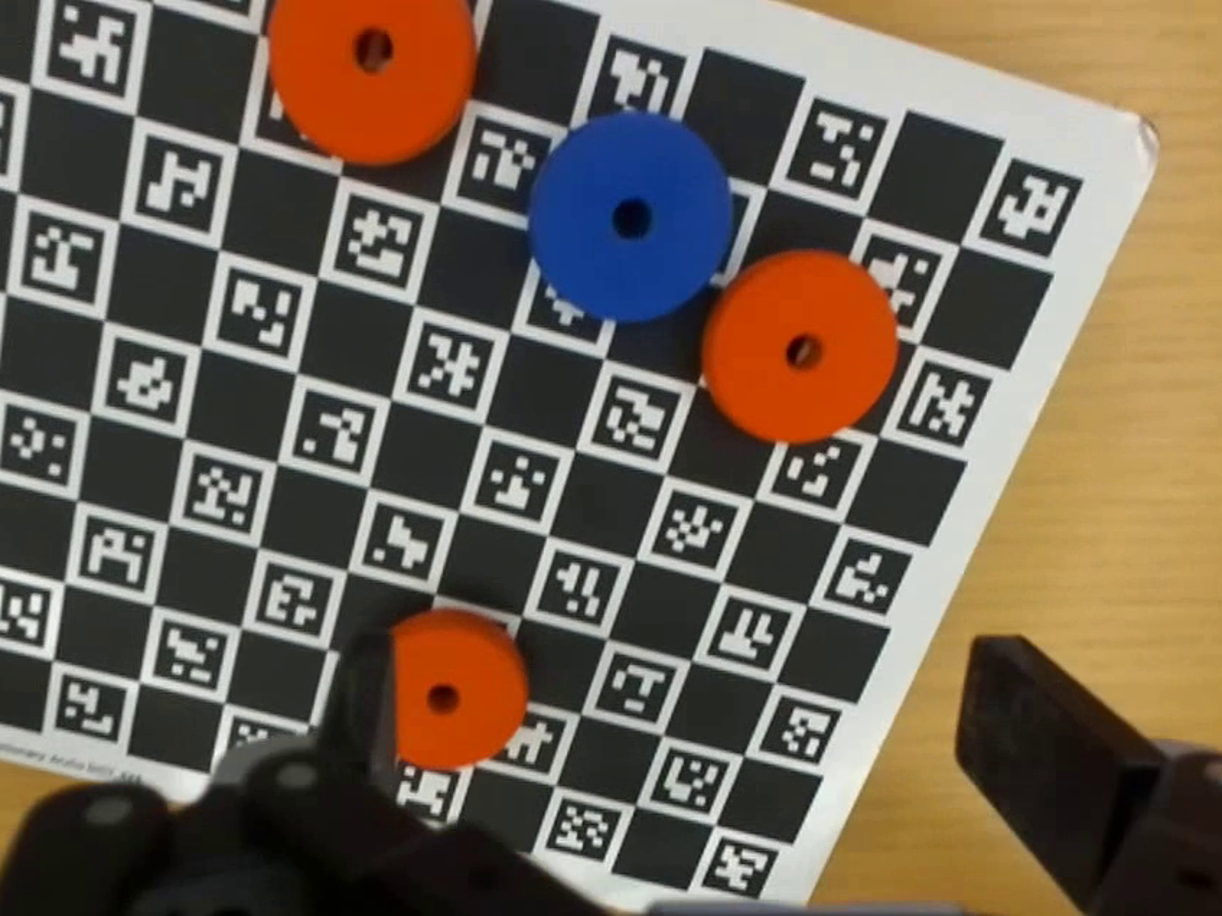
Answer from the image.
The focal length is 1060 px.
<question>How wide does the blue disc measure?</question>
<answer>around 38 mm</answer>
<question>camera to the blue disc distance pls</question>
<answer>around 193 mm</answer>
